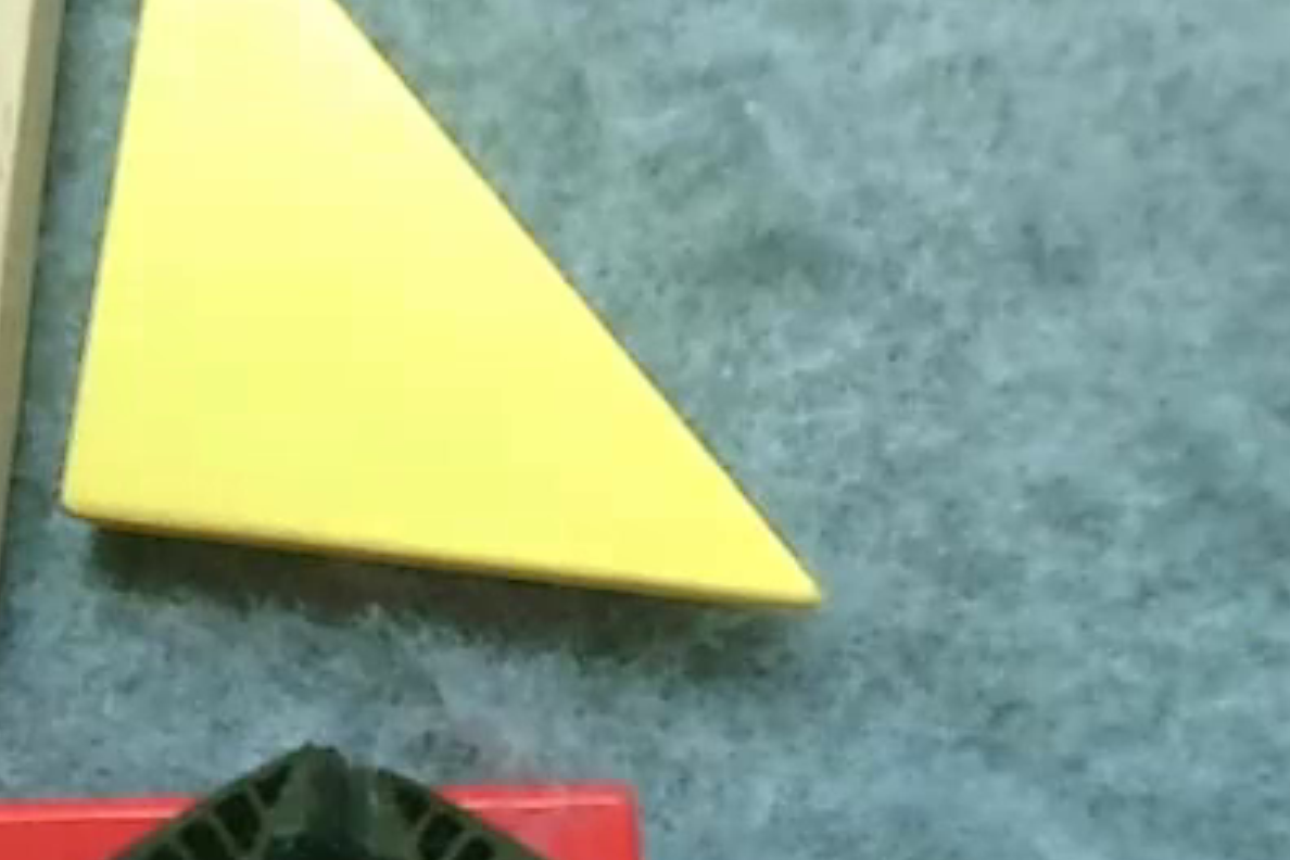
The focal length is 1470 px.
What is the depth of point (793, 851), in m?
0.133
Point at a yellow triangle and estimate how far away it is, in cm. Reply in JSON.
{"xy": [343, 356], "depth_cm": 13.1}
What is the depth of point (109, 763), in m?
0.135
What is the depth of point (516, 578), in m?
0.137
